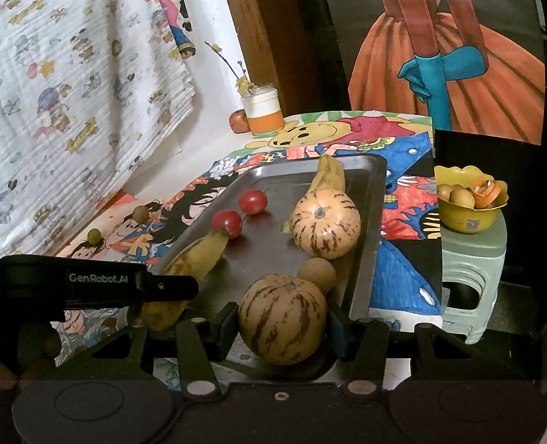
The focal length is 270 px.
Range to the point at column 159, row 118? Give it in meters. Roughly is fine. It's roughly 0.49 m from the lens.
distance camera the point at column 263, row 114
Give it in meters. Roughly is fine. Roughly 0.57 m from the viewpoint.
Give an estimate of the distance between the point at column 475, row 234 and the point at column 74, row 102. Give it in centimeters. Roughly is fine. roughly 86 cm
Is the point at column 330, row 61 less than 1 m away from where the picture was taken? yep
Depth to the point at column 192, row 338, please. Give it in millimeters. About 78 mm from the camera.
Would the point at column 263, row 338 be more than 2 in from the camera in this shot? yep
